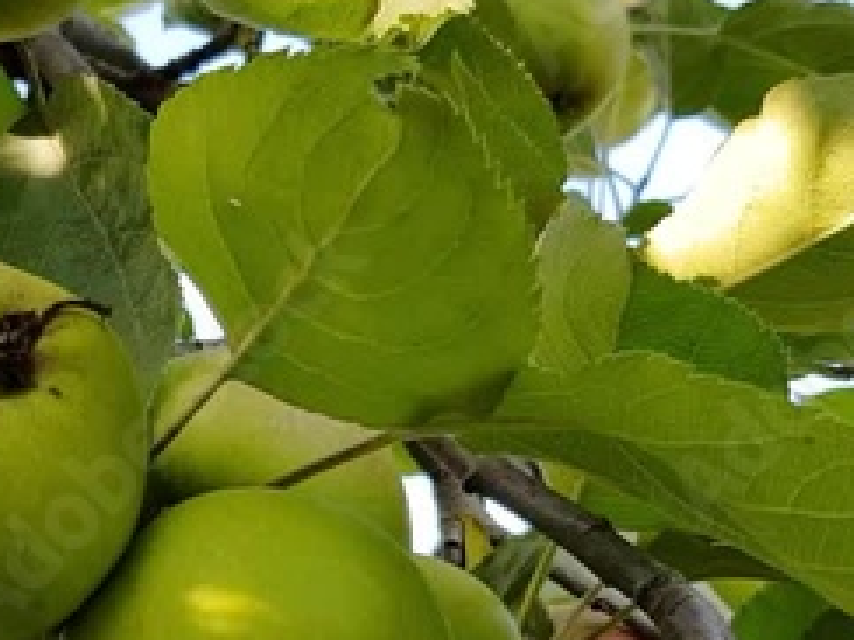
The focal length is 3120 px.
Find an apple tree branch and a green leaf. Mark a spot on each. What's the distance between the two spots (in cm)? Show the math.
Apple tree branch: at (673, 624), depth ≈ 50.3 cm
Green leaf: at (348, 239), depth ≈ 49.7 cm
Gap across the image ≈ 8.1 cm
Depth gap = 50.3 - 49.7 = 0.6 cm
Total distance = sqrt(gap across the image^2 + depth gap^2) = sqrt(8.1^2 + 0.6^2) = 8.1 cm
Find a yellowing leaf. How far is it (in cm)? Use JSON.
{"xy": [838, 201], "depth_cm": 65.7}
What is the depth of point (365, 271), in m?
0.498
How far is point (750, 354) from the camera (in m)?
0.562
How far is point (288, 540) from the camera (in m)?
0.507
